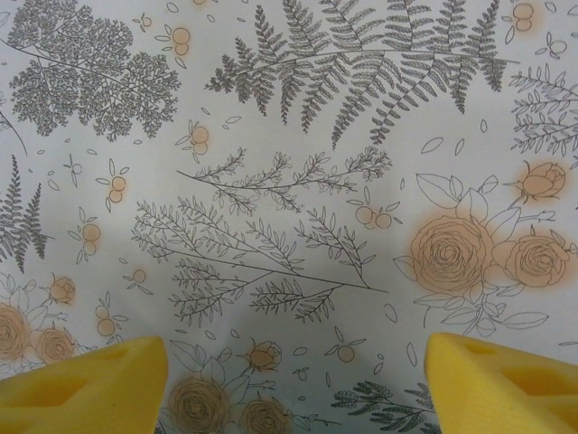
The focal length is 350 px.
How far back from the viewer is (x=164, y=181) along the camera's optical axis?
0.697 feet

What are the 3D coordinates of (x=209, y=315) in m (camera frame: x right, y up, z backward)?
(-0.049, -0.059, -0.210)

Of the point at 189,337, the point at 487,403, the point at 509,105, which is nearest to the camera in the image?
the point at 487,403

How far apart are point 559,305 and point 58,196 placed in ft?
0.972

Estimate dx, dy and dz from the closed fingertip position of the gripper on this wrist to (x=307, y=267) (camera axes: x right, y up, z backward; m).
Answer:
(0.008, 0.007, -0.104)

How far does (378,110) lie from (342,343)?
12.8cm

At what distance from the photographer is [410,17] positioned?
0.182m

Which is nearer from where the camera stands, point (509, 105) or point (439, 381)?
point (439, 381)

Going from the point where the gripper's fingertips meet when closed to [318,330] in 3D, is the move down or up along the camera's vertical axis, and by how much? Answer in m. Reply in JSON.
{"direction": "down", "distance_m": 0.028}

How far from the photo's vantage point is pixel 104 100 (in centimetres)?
21.8

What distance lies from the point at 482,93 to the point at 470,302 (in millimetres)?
107

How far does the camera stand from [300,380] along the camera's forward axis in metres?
0.201

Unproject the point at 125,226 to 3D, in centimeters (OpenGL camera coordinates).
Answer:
(-10.4, -0.6, -21.9)

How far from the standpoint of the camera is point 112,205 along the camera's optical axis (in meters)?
0.220

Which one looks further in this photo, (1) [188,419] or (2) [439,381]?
(1) [188,419]

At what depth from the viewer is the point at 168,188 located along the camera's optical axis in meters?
0.212

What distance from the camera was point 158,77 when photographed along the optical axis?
211mm

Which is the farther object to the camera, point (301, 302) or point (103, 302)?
point (103, 302)

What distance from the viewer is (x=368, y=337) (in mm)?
193

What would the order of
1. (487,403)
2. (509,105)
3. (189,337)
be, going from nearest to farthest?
(487,403)
(509,105)
(189,337)

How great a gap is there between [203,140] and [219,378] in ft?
0.465

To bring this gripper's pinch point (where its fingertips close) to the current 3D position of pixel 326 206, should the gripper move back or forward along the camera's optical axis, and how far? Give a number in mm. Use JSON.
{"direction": "forward", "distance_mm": 101}

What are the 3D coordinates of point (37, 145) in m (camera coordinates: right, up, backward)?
(-0.167, 0.047, -0.229)

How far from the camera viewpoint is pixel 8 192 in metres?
0.235

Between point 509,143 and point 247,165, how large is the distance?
0.138 meters

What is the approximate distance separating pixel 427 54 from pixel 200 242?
162 millimetres

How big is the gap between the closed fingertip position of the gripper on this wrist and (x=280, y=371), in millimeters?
122
